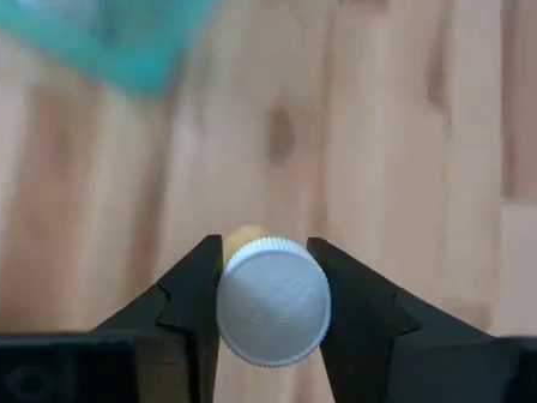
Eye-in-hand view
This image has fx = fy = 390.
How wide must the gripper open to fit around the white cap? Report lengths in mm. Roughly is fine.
25 mm
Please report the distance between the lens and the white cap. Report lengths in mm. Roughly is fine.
83 mm
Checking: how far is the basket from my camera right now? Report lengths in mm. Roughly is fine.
263 mm
